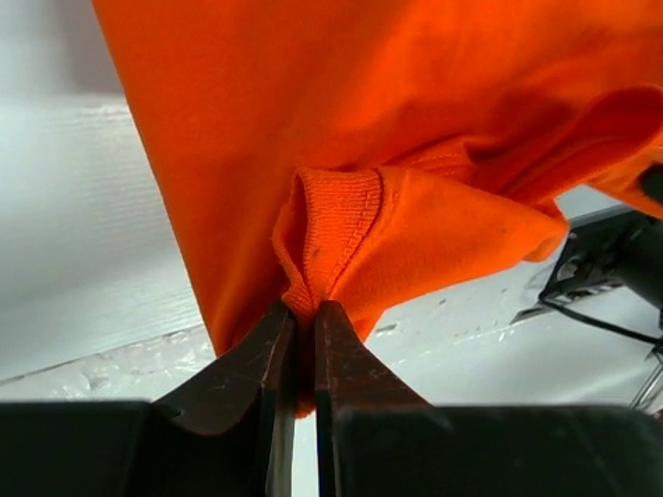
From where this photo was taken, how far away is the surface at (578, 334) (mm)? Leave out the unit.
608
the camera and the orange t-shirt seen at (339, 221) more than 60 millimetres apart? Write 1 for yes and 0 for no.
1
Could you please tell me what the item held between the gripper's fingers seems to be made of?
It seems to be made of soft, stretchy fabric.
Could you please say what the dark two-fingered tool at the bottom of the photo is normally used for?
It is normally used for grasping and holding objects.
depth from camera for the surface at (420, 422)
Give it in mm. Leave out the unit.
33
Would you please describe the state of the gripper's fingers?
Closed, pinching the item
